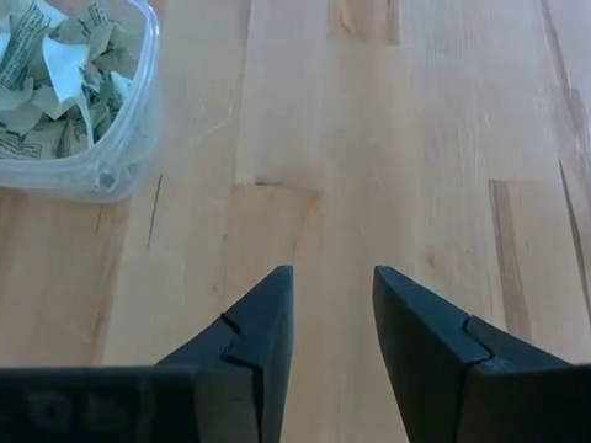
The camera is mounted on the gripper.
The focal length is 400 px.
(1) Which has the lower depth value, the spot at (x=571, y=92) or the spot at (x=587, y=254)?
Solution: The spot at (x=587, y=254) sits closer.
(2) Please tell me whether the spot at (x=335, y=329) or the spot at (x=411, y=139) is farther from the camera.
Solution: The spot at (x=411, y=139).
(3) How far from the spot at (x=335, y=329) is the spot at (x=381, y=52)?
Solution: Around 157 mm, point to point.
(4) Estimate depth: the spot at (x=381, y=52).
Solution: Estimated at 229 mm.
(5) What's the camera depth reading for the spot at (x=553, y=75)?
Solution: Roughly 237 mm.
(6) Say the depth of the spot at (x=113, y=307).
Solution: 172 mm, roughly.
